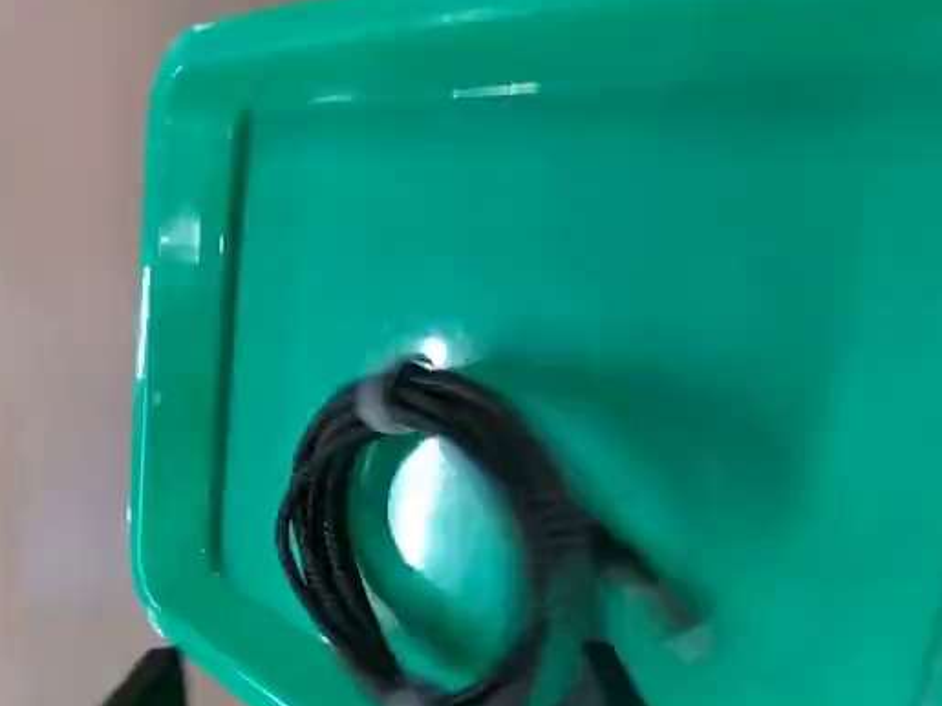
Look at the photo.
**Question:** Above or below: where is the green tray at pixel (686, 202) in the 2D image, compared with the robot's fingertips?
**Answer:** Above.

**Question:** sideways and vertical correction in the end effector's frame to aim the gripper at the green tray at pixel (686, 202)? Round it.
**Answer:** 8 cm to the right, then 11 cm up.

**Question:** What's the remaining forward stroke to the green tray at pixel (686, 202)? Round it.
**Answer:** 5 cm.

